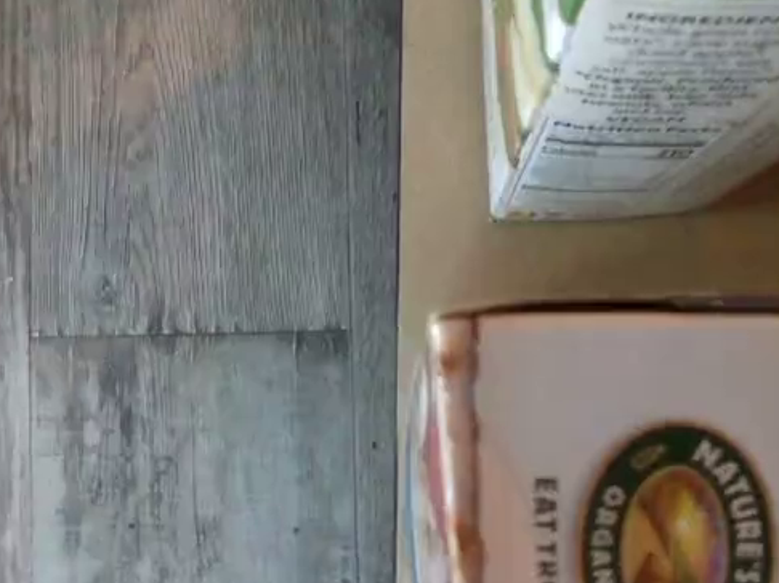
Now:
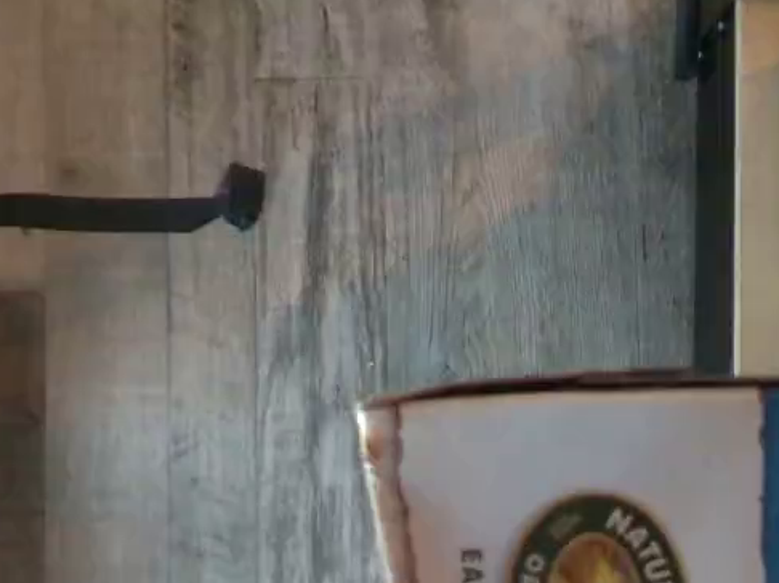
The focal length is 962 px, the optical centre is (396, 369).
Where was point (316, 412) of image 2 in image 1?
out of view
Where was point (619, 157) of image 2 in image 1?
[327, 10]
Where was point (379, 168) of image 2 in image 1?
[24, 28]
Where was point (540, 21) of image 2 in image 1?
out of view
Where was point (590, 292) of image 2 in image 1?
[289, 186]
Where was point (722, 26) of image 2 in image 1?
out of view
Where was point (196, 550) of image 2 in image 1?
out of view
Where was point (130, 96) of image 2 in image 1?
out of view
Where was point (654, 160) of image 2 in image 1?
[372, 14]
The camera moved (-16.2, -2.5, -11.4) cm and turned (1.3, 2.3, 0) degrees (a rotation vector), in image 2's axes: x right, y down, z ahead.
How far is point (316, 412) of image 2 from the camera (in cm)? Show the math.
In image 1: out of view, so can't triangulate
Estimated depth ≈ 51.2 cm
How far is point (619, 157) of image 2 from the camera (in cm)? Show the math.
In image 1: (327, 10)
Lens distortion: small
With the camera's turn undone = (327, 10) rotated by (-1.3, -2.3, 0) degrees = (289, 33)
Parallax in x = 289 - 619 = -330 px
Pixels from centre = 289 - 396 = -107 px
Depth = (focal length · move right - pixels from centre · move ahead) / parallax = (962 · (-16.2) - (-107) · (-11.4)) / (-330) = (-15584.4 - 1219.8) / (-330) = -16804.2 / (-330) = 50.9 cm
